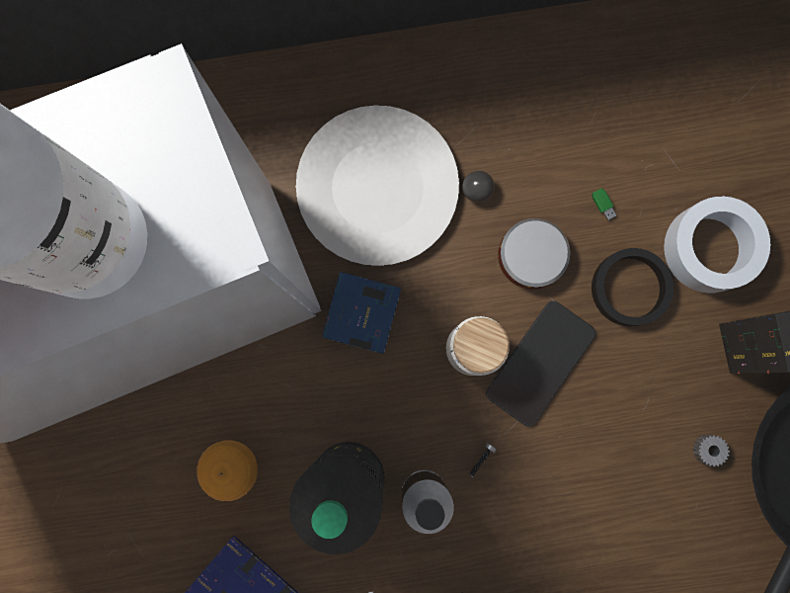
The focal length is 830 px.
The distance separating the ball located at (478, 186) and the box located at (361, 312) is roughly 21 cm.
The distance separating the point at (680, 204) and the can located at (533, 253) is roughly 21 cm.
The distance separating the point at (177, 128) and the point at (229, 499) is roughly 51 cm.
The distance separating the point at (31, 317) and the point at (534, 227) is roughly 61 cm.
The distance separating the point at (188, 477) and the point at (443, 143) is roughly 52 cm.
